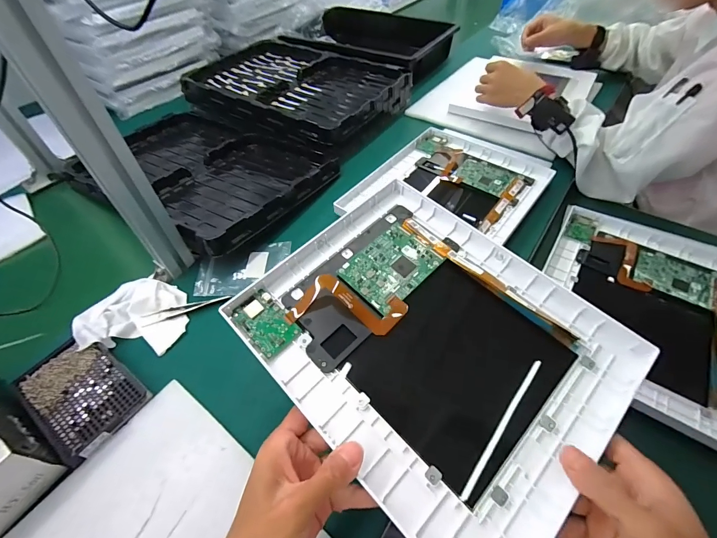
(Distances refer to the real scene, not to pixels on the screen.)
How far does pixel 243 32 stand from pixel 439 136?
2.168 ft

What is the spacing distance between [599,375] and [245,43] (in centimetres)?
111.3

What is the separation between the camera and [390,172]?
0.638 metres

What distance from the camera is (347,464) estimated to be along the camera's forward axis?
0.249 meters

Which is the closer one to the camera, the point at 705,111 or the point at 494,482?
the point at 494,482

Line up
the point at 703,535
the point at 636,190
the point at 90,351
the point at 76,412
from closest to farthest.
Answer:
the point at 703,535, the point at 76,412, the point at 90,351, the point at 636,190

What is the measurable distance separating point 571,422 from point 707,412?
0.802 ft

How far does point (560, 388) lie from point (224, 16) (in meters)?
1.083

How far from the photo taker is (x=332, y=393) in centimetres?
29.8

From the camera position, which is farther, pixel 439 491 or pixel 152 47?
pixel 152 47

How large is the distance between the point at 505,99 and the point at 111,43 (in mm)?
818

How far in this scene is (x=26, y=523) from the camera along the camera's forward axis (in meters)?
0.319

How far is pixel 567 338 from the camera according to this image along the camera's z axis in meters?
0.325

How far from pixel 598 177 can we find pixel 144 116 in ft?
3.339

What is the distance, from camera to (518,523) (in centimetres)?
25.0

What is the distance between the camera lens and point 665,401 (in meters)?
0.407

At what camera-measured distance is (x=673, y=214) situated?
68.1cm

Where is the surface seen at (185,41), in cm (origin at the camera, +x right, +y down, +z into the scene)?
(-43.1, -56.6, 83.2)

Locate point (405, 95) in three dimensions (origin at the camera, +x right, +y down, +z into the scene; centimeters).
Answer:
(10.3, -38.9, 76.7)

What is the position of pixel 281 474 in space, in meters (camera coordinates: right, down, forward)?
(-0.056, 0.148, 0.248)

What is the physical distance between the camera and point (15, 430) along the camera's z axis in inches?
12.73

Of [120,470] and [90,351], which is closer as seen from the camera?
[120,470]

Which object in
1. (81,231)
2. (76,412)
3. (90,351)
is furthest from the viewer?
(81,231)
